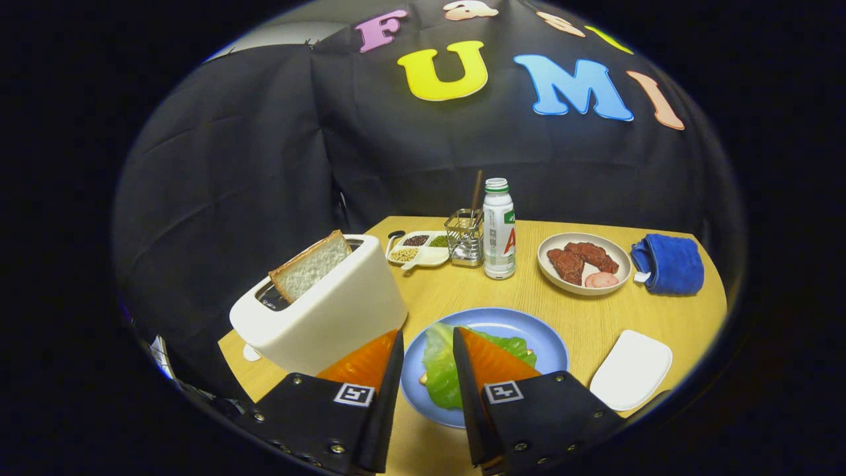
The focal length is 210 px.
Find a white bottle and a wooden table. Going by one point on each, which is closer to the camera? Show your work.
White bottle: pixel (498, 231), depth ≈ 34.6 cm
Wooden table: pixel (595, 311), depth ≈ 24.9 cm
Compare the depths: 24.9 < 34.6
Closer to the camera: wooden table
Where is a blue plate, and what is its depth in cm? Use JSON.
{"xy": [523, 330], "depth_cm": 25.1}
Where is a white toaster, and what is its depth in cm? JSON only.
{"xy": [330, 311], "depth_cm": 17.9}
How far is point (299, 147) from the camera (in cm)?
67.4
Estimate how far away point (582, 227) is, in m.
0.52
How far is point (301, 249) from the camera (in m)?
0.79
